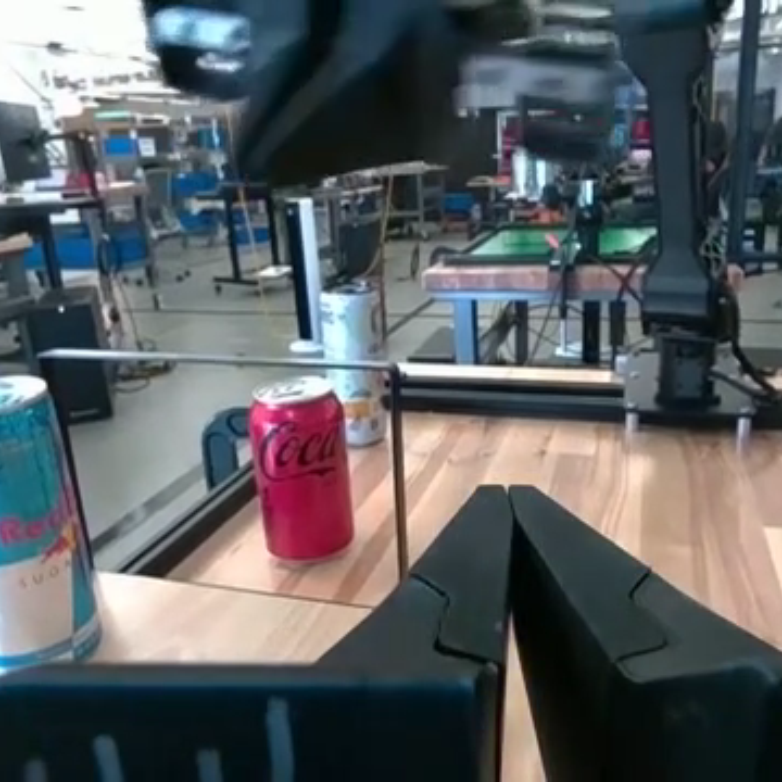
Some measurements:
In this image, the red can @ (x=294, y=413) sits on the gripper's left.
The gripper's remaining advance to be level with the red can @ (x=294, y=413) is 33.9 cm.
